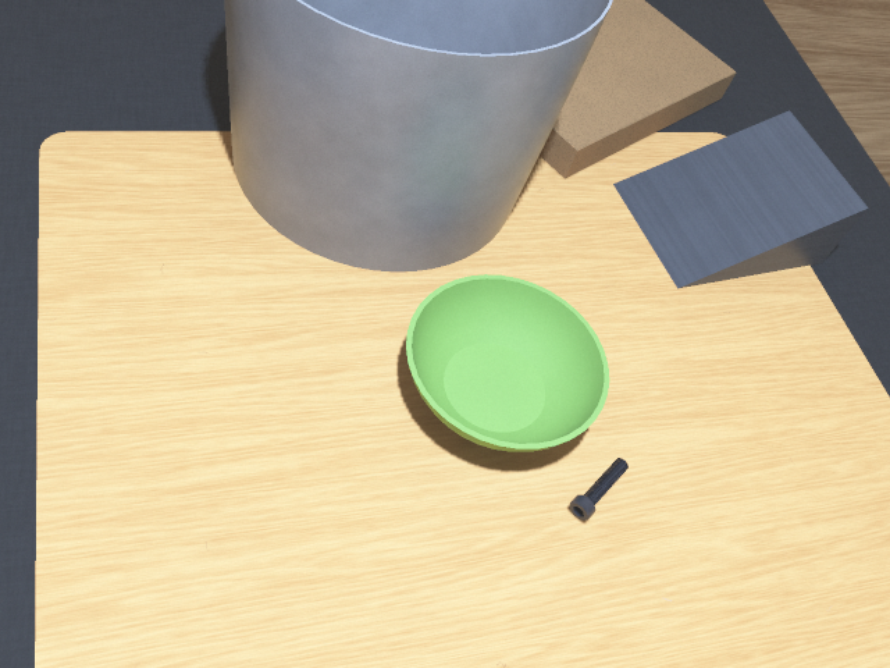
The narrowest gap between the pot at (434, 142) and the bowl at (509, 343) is 3.2 cm.
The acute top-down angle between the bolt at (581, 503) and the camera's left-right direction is 48°.
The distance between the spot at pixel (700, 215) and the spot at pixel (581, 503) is 24.3 cm.
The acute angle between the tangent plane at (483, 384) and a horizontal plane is 0°.
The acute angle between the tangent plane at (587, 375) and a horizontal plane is 61°.
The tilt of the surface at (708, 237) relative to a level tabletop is 24°.
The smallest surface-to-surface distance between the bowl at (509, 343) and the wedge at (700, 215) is 10.9 cm.
